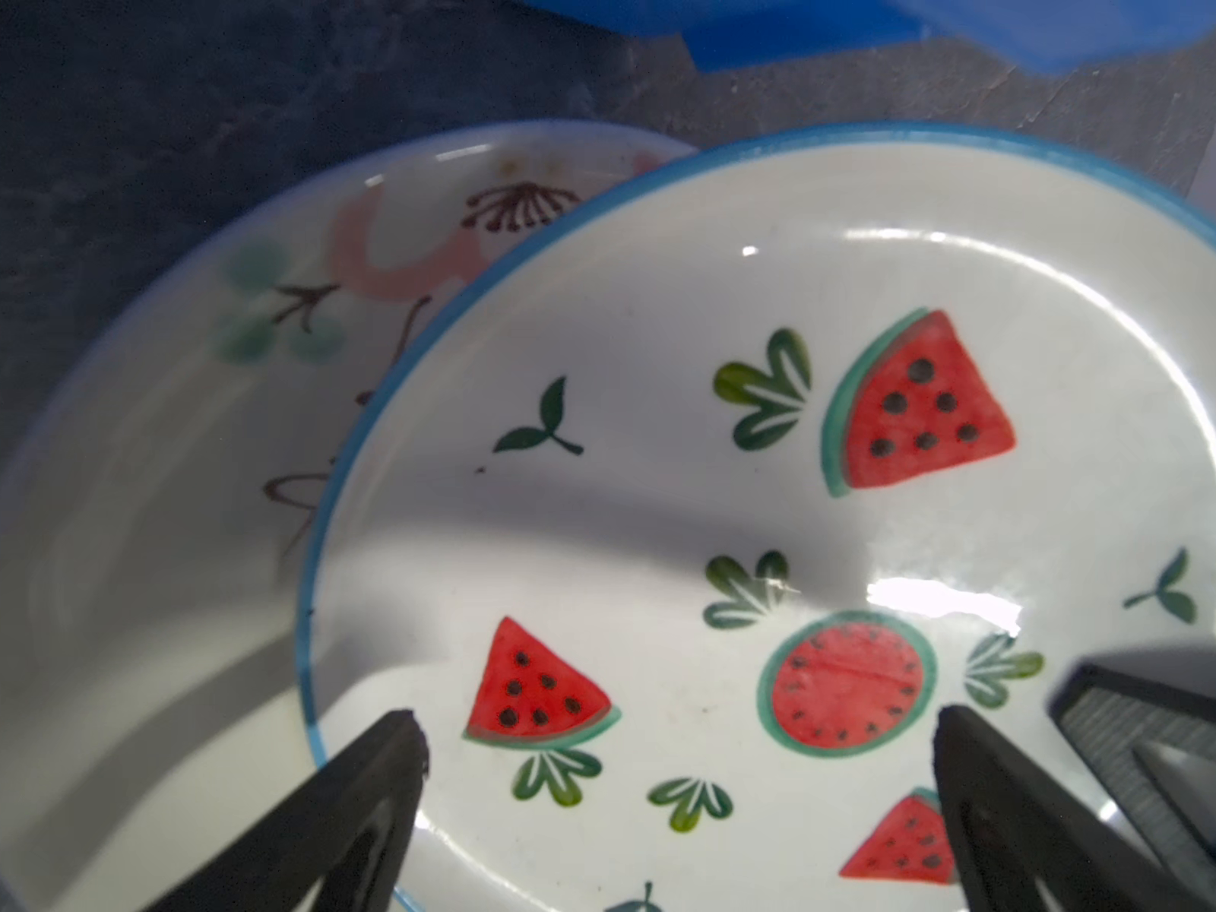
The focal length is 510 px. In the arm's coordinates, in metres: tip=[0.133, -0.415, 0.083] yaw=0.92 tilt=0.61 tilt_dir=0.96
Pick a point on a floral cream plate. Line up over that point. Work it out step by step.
Floral cream plate: pixel (164, 473)
Where the gripper would land: (607, 669)
Error right in the picture ≈ -0.058 m
Error up in the picture ≈ 0.051 m
Picture right, in the arm's axes = (cos(yaw), sin(yaw)) = (cos(0.92), sin(0.92)) = (0.606, 0.796)
Picture up, in the arm's axes = (-sin(yaw), cos(yaw)) = (-0.796, 0.606)
Move = error right × picture right + error up × picture up = -0.058 × (0.606, 0.796) + 0.051 × (-0.796, 0.606) = (-0.076, -0.015) m
Goal = tip + move = (0.133, -0.415) + (-0.076, -0.015) = (0.057, -0.430) m
Length of the move = √((-0.076)² + (-0.015)²) = 0.077 m
Lined up before moving (within 0.02 m)? 0.077 ≥ 0.02, so no
